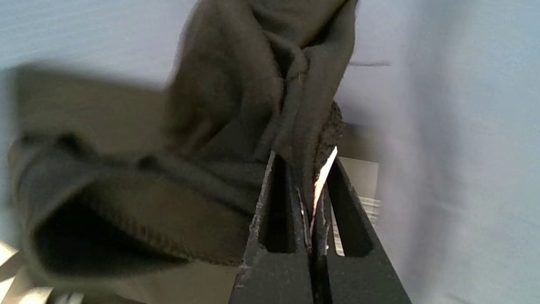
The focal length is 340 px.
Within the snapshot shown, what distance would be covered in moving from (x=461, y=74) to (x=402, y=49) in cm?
5.9

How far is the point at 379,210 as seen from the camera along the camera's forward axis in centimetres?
29.8

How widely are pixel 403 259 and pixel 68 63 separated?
13.69 inches

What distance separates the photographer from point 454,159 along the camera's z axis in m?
0.302

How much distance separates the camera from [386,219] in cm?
29.8

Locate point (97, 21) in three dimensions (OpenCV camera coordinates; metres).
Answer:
(-0.154, -0.117, 0.308)

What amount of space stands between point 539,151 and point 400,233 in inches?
5.90

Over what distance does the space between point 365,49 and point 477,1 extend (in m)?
0.109

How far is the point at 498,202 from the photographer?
0.983 feet

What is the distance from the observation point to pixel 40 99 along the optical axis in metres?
0.299

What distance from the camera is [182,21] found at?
0.310 metres

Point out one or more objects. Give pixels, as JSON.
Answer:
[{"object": "small white label", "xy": [324, 170]}]

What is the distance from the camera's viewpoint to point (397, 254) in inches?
11.77

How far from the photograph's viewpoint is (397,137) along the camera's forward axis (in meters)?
0.304

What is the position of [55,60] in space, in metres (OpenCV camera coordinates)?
(-0.191, -0.082, 0.306)
